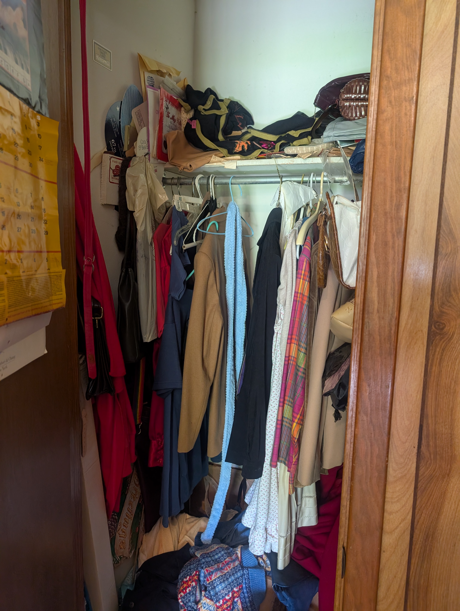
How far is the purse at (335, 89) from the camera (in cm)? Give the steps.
Edge pixels: (320, 109), (368, 72)
True size ≈ 21.0 cm
Size in the image = √((368 − 320)² + (109 − 72)²) = 61 px
Focal length ≈ 420 px
Depth = focal length × true size ÷ size in the image = 420 × 21.0 ÷ 61 = 144.6 cm
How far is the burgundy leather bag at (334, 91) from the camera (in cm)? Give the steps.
Edge pixels: (320, 109), (367, 72)
True size ≈ 20.6 cm
Size in the image = √((367 − 320)² + (109 − 72)²) = 60 px
Depth = focal length × true size ÷ size in the image = 420 × 20.6 ÷ 60 = 144.2 cm
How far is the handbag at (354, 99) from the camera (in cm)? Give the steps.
Edge pixels: (354, 79), (354, 120)
True size ≈ 13.5 cm
Size in the image = 120 − 79 = 41 px
Depth = focal length × true size ÷ size in the image = 420 × 13.5 ÷ 41 = 138.3 cm
